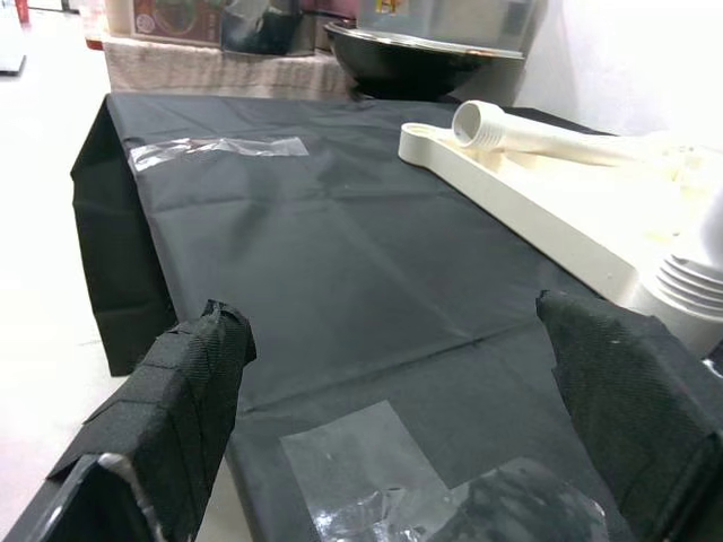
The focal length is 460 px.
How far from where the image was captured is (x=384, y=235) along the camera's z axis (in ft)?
1.143

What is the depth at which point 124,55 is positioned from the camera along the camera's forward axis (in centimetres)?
91.0

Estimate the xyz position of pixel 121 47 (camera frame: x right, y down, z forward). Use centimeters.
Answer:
(-49.0, -43.0, 89.9)

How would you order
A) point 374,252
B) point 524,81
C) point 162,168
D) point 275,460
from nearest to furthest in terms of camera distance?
point 275,460 → point 374,252 → point 162,168 → point 524,81

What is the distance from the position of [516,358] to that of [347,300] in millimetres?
100

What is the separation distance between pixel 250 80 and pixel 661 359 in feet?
3.654

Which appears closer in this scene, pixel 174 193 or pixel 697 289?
pixel 697 289

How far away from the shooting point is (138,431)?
6.1 centimetres

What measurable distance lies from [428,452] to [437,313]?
3.96 inches

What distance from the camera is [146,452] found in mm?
60

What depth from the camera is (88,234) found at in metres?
0.665

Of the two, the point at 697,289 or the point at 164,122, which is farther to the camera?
the point at 164,122

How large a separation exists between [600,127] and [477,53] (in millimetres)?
269

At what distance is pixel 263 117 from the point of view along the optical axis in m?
0.555

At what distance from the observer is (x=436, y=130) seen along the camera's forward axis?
0.510m

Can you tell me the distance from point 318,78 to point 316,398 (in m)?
1.046

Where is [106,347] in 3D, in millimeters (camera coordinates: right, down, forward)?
(-465, 144, 804)

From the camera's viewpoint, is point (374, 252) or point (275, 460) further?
point (374, 252)

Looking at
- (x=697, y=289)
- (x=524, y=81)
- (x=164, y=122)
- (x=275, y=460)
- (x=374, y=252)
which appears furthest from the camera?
(x=524, y=81)

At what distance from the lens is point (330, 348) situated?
0.233m

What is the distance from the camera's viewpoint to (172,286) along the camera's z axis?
0.910 ft

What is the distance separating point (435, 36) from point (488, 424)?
0.805 metres

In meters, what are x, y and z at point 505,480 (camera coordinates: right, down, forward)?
(0.054, 0.085, 0.180)
